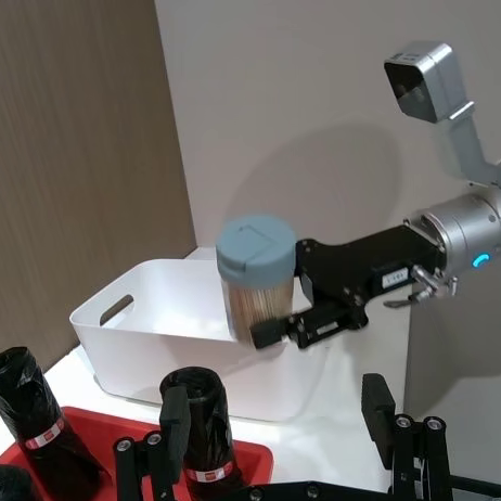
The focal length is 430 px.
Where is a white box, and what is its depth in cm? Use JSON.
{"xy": [127, 358], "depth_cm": 50.7}
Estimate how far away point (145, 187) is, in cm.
82.6
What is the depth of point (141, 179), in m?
0.814
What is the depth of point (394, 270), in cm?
30.3
